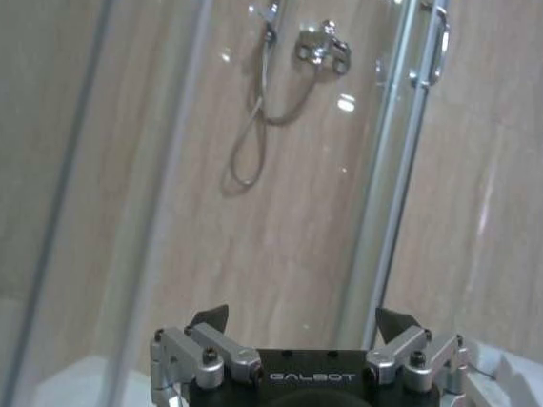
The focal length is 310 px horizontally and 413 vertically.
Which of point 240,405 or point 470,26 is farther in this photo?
point 470,26

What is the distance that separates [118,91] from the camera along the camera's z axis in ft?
3.15

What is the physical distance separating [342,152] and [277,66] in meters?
0.34

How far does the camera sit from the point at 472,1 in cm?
112.5

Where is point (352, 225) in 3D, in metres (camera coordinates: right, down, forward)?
(0.291, 0.059, 1.107)

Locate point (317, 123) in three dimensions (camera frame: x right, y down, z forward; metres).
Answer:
(0.169, -0.218, 1.139)

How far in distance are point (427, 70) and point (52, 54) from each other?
84.1 cm

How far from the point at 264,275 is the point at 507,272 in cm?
87.1

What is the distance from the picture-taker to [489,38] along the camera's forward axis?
1116 mm

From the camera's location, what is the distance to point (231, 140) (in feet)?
3.75

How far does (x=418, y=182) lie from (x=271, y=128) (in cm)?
54.5

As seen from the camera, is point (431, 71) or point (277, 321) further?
point (277, 321)

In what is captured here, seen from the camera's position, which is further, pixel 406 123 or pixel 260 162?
pixel 260 162

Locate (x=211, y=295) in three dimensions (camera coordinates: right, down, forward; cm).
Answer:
(-21.2, 24.1, 110.7)

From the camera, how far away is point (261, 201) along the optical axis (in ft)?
3.69

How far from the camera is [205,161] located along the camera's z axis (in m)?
1.14

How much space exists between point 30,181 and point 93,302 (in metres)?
0.48

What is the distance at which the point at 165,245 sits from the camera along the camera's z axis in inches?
44.34

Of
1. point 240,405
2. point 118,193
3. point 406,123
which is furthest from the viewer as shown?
point 118,193

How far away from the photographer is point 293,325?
1.09 m

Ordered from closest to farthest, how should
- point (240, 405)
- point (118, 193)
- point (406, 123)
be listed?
point (240, 405), point (406, 123), point (118, 193)

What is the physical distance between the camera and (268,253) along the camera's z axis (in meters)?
1.11

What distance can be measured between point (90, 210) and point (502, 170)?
1.38m
